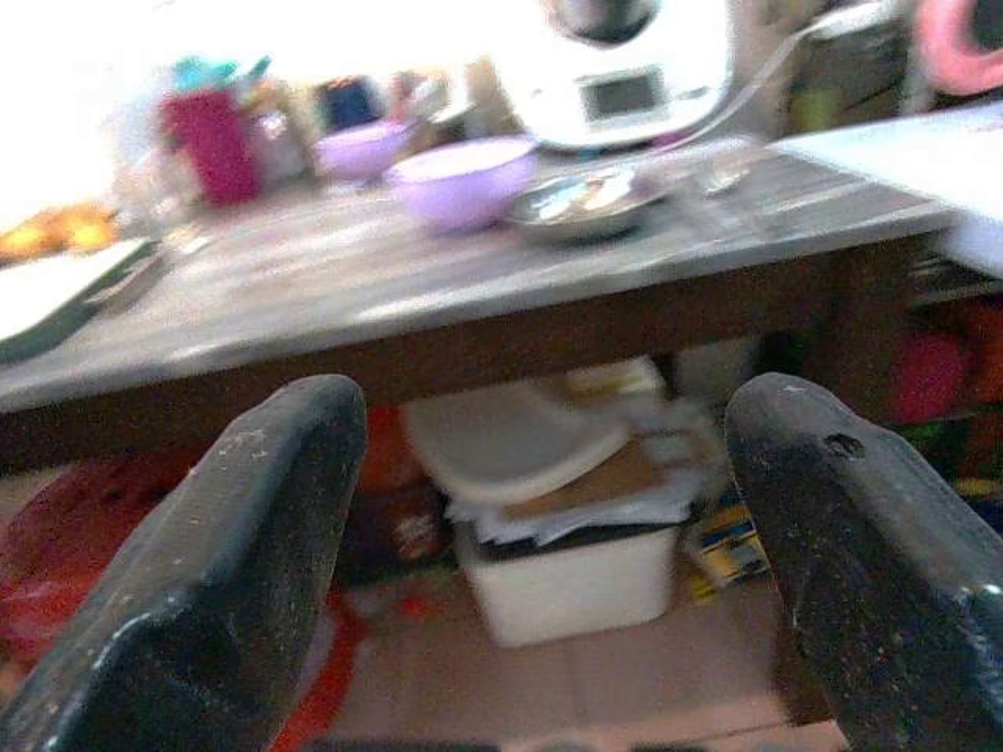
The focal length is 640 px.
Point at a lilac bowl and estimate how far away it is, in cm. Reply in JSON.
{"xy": [461, 187], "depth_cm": 55.3}
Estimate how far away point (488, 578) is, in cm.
91.5
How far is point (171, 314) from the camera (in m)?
0.556
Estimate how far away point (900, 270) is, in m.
0.477
